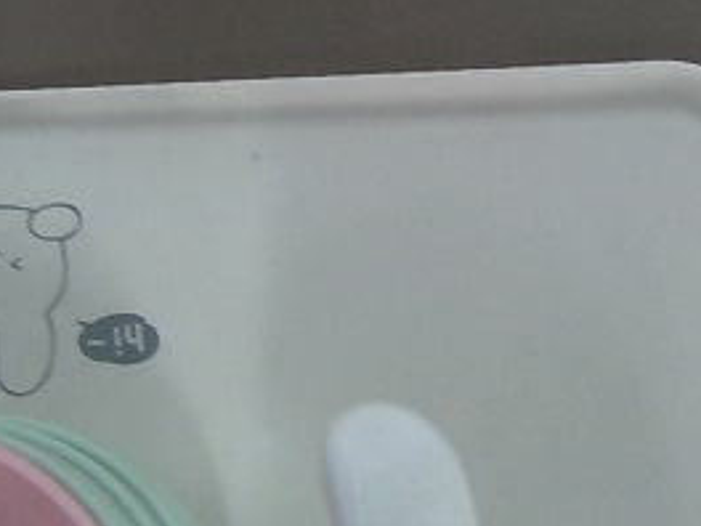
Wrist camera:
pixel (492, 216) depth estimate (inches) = 14
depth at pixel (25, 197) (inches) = 16
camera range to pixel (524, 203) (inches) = 14
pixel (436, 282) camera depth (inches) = 14
